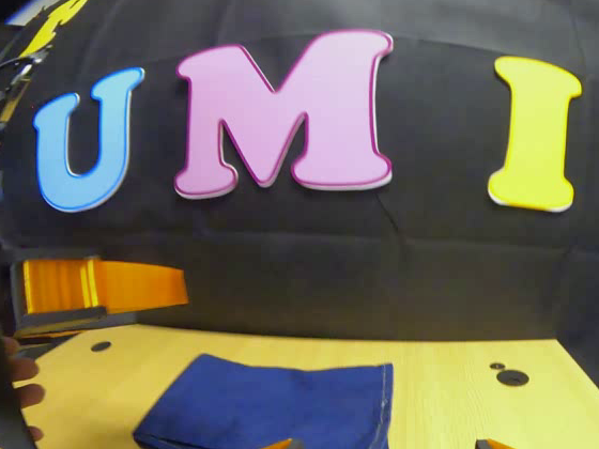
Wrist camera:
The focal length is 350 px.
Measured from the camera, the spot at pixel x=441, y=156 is 48.3 cm away.
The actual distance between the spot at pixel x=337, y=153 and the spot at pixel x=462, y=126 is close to 19.8 cm.
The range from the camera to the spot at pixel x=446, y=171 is 48.4 cm.
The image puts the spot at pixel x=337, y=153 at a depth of 51.4 cm.
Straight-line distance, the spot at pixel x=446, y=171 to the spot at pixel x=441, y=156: 2.8 cm.
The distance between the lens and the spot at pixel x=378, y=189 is 51.3 cm.
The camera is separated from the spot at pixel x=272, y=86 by 52.1 cm.
